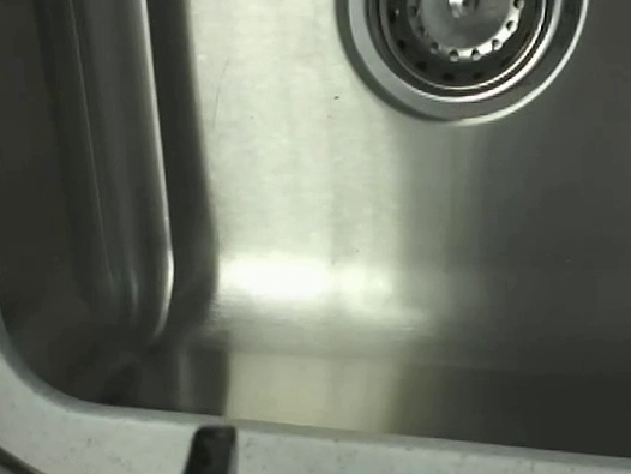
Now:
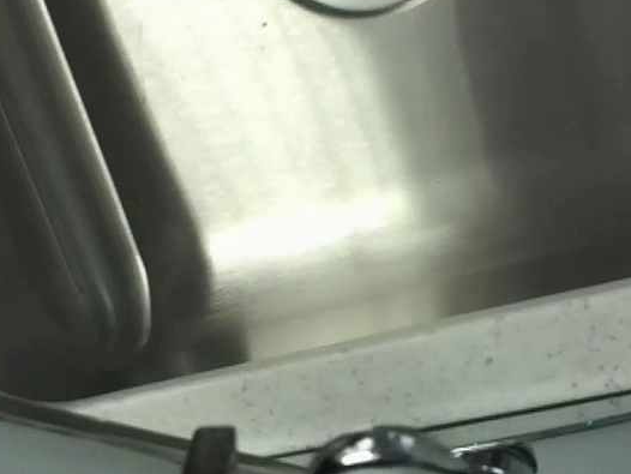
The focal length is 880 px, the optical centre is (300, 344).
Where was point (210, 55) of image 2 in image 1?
[281, 106]
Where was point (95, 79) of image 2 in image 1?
[173, 96]
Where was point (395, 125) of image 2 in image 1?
[422, 215]
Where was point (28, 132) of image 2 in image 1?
[103, 131]
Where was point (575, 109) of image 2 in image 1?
[574, 251]
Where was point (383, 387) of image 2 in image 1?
out of view
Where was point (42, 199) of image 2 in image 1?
[101, 193]
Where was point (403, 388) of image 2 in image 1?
out of view
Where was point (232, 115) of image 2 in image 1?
[285, 162]
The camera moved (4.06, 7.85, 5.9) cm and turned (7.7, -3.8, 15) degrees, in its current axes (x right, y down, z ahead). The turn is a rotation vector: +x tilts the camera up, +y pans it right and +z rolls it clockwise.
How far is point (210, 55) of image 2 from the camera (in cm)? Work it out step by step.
Match in image 1: (281, 106)
Lens distortion: small
Without the rotation = (281, 106) rotated by (-7.7, 3.8, -15) degrees = (294, 233)
Disparity in y = 233 - 55 = 178 px
Pixels from centre = 233 - 344 = -111 px
Depth = (focal length * move down - pixels from centre * move ahead) / disparity = (880 * 7.85 - (-111) * 5.9) / 178 = (6908 - (-654.9)) / 178 = 7562.9 / 178 = 42.5 cm
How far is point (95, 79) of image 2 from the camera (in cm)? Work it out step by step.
Match in image 1: (173, 96)
Lens distortion: small
Without the rotation = (173, 96) rotated by (-7.7, 3.8, -15) degrees = (191, 252)
Disparity in y = 252 - 79 = 173 px
Pixels from centre = 252 - 344 = -92 px
Depth = (focal length * move down - pixels from centre * move ahead) / disparity = (880 * 7.85 - (-92) * 5.9) / 173 = (6908 - (-542.8)) / 173 = 7450.8 / 173 = 43.1 cm
